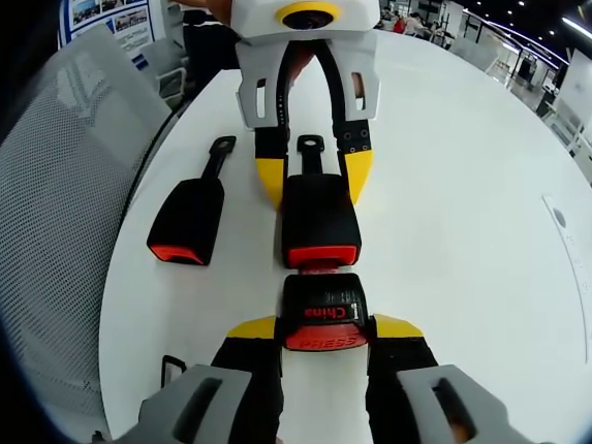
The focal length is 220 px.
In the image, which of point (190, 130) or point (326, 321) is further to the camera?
point (190, 130)

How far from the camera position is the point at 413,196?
19.3 centimetres

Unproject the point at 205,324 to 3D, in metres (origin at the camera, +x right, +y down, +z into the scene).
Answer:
(-0.066, 0.071, 0.134)

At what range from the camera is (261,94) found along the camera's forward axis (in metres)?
0.129

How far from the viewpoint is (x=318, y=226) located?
0.140 meters

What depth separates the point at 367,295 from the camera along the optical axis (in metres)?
0.142

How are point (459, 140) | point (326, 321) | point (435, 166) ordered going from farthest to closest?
point (459, 140) > point (435, 166) > point (326, 321)

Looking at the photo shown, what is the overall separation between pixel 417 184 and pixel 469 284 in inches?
4.54

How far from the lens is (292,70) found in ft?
0.438

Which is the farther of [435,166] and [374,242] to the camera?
[435,166]

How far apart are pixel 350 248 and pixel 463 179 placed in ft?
0.658

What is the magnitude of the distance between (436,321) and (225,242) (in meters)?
0.175

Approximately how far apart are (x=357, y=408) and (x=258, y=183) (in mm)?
202

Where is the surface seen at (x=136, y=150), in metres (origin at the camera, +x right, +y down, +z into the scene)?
(-0.216, -0.097, 0.227)

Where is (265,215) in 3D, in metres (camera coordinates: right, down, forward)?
(-0.026, -0.006, 0.184)

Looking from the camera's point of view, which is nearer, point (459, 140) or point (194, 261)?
point (194, 261)

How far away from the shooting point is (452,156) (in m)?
0.231

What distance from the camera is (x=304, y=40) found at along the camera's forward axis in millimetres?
116

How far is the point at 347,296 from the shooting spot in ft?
0.392

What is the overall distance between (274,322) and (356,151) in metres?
0.125

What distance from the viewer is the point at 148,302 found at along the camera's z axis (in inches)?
5.56

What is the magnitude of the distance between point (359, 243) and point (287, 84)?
11.9 centimetres

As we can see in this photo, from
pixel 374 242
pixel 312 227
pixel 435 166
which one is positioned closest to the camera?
pixel 312 227
